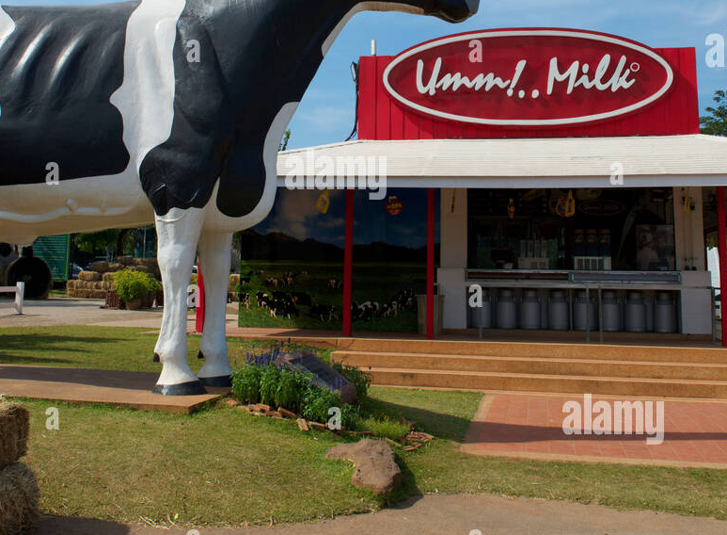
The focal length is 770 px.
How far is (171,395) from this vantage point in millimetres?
6299

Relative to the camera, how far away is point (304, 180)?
37.5 feet

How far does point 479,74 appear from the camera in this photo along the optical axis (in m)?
15.2

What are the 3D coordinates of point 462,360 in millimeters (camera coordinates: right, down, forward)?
(1388, 1300, 11100)

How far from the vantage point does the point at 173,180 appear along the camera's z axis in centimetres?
595

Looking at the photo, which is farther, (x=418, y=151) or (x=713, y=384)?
(x=418, y=151)

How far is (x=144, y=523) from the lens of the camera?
14.5ft

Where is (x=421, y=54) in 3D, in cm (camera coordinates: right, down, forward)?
(117, -428, 1537)

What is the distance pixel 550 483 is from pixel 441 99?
10.6m

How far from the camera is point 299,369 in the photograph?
7044 millimetres

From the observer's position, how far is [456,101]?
15257mm

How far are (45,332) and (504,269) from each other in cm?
797

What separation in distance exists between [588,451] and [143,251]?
5416 centimetres

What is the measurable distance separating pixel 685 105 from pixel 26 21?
40.6 ft

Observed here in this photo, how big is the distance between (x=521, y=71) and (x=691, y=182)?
16.3ft

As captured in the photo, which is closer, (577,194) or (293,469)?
(293,469)

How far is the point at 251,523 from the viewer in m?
4.56

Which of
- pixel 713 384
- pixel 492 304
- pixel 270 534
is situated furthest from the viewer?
pixel 492 304

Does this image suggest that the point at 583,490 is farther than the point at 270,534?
Yes

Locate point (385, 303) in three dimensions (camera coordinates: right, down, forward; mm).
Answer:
(392, 660, 14384)

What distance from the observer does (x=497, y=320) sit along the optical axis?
45.3ft

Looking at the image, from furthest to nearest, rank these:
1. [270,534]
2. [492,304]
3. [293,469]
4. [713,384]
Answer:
[492,304], [713,384], [293,469], [270,534]

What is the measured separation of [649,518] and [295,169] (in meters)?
8.10
